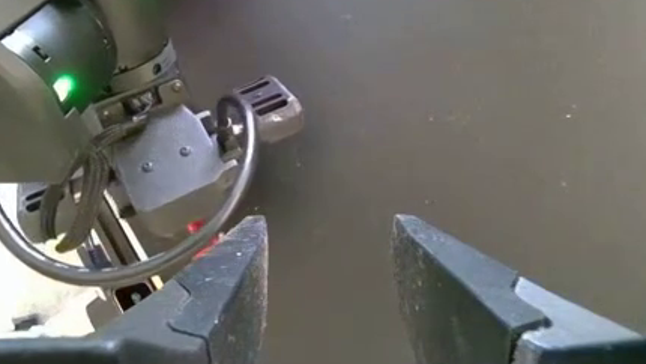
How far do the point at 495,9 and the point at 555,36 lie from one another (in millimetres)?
45

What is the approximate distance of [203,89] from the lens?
0.384m

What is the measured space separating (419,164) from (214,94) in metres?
0.169

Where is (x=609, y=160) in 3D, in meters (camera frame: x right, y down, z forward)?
(0.190, -0.015, 0.335)

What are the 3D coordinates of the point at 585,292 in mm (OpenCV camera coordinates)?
(170, 71, 331)

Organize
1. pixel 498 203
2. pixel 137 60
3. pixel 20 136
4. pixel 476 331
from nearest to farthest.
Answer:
1. pixel 476 331
2. pixel 20 136
3. pixel 137 60
4. pixel 498 203

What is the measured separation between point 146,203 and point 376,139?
177 millimetres

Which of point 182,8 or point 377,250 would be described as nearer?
point 377,250

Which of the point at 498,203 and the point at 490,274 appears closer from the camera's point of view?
the point at 490,274

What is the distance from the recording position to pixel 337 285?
1.167 feet

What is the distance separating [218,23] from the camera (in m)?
0.387

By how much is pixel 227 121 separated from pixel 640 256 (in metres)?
0.276

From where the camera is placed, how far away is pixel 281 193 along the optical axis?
1.205ft

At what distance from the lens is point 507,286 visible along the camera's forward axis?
0.074m

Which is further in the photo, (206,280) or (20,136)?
(20,136)

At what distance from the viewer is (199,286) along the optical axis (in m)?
0.070

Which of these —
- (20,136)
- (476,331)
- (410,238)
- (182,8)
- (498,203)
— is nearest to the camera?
(476,331)

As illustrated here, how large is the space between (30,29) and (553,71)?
321 millimetres

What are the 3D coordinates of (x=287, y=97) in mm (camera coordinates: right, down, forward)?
(-23, -56, 316)

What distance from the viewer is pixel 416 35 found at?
0.361 m

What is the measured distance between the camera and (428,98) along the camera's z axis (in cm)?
35.6

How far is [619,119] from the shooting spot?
336mm

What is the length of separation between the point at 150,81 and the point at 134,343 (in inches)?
9.41
